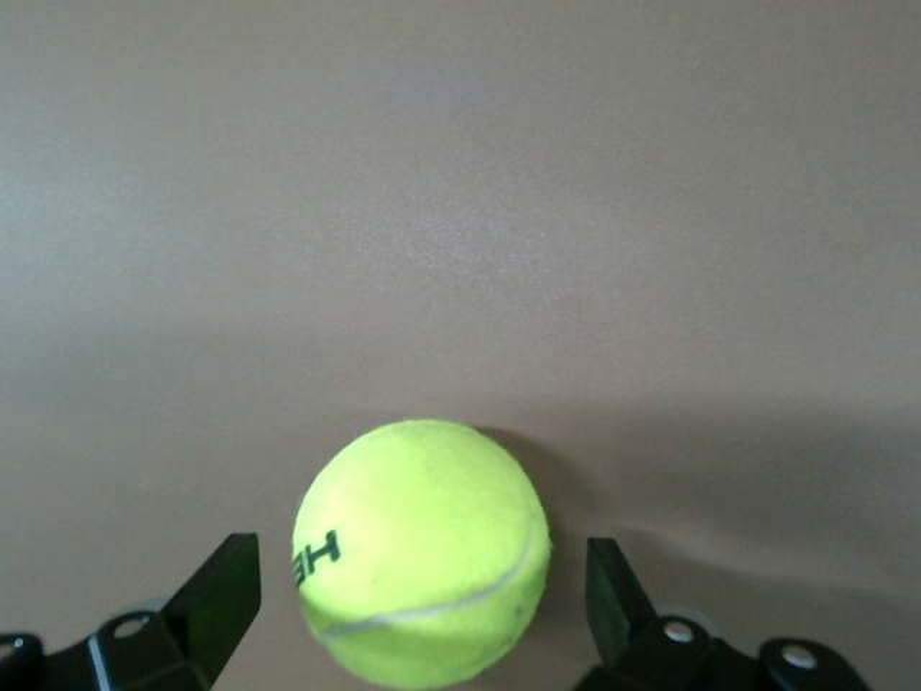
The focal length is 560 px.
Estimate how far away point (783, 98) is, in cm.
15.3
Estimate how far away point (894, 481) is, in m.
0.15
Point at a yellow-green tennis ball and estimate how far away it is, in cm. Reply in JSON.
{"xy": [423, 543], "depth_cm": 11.9}
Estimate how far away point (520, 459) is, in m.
0.17
